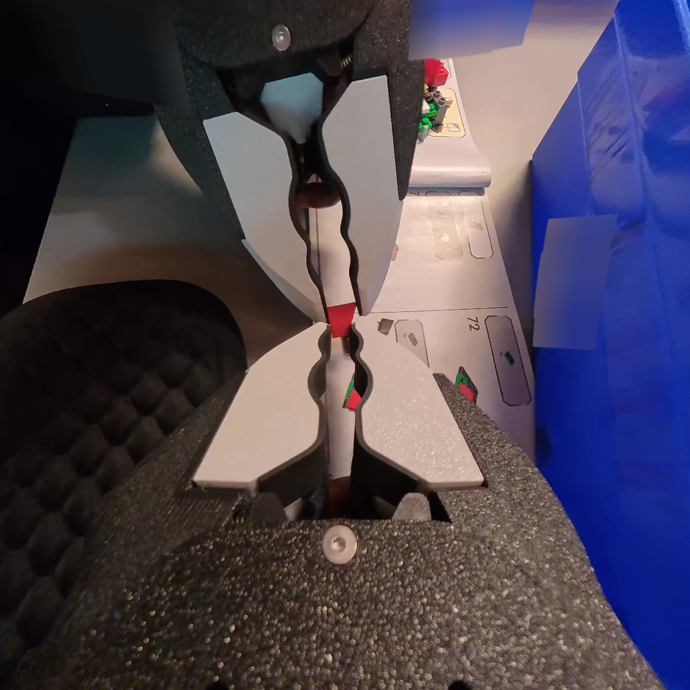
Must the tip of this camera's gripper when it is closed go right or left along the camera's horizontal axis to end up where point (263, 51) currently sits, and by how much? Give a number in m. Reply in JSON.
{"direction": "left", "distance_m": 0.024}

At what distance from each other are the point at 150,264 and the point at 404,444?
0.608ft

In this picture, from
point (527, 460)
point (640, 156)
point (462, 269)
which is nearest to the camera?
point (527, 460)

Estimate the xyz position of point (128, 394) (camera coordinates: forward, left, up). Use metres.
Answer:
(0.135, 0.101, -0.023)

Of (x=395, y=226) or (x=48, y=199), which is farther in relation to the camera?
(x=48, y=199)

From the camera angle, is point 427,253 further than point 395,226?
Yes

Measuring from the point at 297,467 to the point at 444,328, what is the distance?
0.441ft

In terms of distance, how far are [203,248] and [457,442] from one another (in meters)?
0.182

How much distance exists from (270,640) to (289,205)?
0.124 meters

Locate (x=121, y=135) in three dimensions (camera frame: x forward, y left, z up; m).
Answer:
(0.206, 0.159, 0.149)

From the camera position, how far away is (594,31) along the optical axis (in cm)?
28.3

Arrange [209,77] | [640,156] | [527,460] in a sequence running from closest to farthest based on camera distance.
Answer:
[527,460], [209,77], [640,156]

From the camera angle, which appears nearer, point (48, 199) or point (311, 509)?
point (311, 509)

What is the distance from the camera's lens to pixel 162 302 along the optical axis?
15.2 centimetres

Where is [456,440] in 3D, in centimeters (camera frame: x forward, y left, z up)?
(7.3, -2.8, -2.4)

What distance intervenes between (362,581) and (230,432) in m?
0.046

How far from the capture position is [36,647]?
105 millimetres

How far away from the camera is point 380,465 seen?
0.069m

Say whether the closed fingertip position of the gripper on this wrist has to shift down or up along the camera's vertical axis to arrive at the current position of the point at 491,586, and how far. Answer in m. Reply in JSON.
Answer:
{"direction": "down", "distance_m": 0.046}

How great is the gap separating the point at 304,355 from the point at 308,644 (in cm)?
7.4

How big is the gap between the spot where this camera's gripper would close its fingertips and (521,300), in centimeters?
12.3

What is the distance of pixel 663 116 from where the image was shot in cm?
10.9

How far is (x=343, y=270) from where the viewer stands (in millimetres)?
183

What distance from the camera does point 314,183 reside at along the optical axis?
151 millimetres

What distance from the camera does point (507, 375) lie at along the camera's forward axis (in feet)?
0.552

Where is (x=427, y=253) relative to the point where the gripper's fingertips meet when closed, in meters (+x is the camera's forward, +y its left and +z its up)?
(0.046, -0.056, 0.052)

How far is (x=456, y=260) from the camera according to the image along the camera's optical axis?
19.1cm
